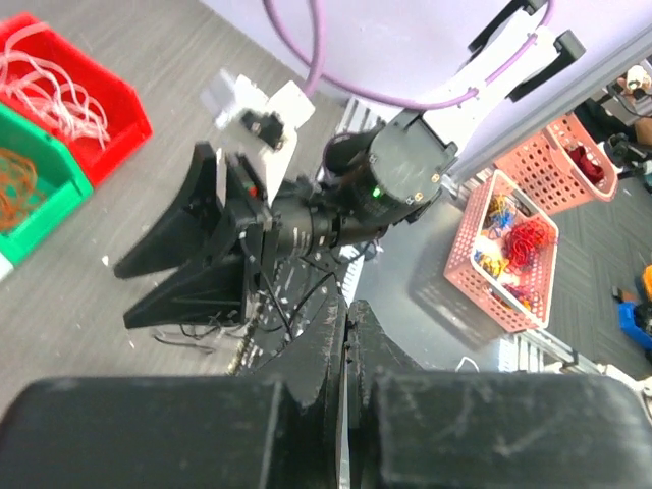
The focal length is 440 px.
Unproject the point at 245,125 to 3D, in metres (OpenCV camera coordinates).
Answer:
(-0.047, -0.069, 0.259)

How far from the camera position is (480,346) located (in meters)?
0.808

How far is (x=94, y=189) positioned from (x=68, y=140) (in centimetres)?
7.0

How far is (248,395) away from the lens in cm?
3.4

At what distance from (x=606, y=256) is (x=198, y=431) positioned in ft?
12.351

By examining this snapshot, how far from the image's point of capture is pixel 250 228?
10.98 inches

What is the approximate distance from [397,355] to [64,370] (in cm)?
49.2

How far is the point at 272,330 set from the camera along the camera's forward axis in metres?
0.612

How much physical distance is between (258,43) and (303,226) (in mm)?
640

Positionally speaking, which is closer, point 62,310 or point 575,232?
point 62,310

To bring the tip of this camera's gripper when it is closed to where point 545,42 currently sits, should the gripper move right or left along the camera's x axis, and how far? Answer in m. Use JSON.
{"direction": "right", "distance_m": 0.210}

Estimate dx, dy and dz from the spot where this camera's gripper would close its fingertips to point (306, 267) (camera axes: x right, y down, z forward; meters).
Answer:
(-0.035, 0.017, 0.533)

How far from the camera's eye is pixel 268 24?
32.16 inches

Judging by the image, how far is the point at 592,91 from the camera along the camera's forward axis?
740 millimetres

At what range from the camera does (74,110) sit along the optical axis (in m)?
0.559

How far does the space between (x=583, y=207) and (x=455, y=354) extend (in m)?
3.104

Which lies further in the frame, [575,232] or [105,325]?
[575,232]

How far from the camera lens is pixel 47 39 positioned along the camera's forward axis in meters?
0.540

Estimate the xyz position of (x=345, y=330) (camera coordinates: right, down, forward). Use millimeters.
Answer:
(5, 21, 107)

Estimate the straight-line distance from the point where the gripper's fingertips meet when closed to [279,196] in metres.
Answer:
0.190

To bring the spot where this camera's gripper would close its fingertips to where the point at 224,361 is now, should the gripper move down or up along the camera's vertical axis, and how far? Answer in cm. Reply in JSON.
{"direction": "down", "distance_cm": 12.8}

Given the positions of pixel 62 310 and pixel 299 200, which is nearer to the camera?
pixel 299 200

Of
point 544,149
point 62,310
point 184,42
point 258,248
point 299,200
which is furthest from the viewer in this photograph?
point 544,149

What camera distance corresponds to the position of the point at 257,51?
2.727ft

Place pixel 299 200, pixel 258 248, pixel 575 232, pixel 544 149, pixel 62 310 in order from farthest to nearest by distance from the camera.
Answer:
pixel 575 232 → pixel 544 149 → pixel 62 310 → pixel 299 200 → pixel 258 248

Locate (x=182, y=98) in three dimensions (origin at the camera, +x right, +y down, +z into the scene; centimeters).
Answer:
(-22.2, -22.8, 69.8)

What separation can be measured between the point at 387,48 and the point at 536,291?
558 millimetres
